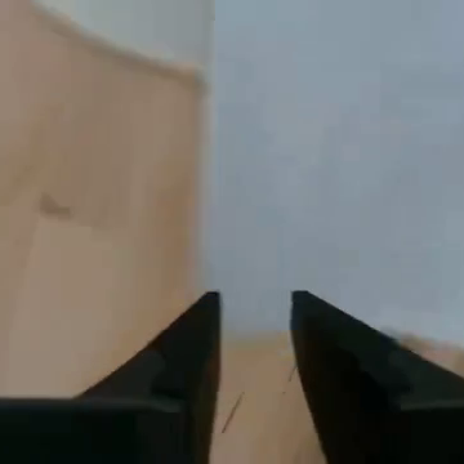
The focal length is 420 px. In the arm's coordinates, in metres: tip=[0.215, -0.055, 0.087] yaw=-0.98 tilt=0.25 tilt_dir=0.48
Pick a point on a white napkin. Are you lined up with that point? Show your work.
White napkin: at (416, 169)
Spot straight below the gripper: (234, 254)
Offset right in the image ~ 0.090 m
Offset up in the image ~ 0.041 m
Image right, in the arm's axes = (cos(yaw), sin(yaw)) = (cos(-0.98), sin(-0.98)) = (0.557, -0.830)
Image up, in the arm's axes = (-sin(yaw), cos(yaw)) = (0.830, 0.557)
Move = offset right * image right + offset up * image up = 0.090 * (0.557, -0.830) + 0.041 * (0.830, 0.557) = (0.084, -0.052) m
Target = tip + move = (0.215, -0.055) + (0.084, -0.052) = (0.299, -0.107) m
Distance to move = sqrt(0.084**2 + (-0.052)**2) = 0.099 m
Lined up (within 0.02 m)? 0.099 >= 0.02, so no
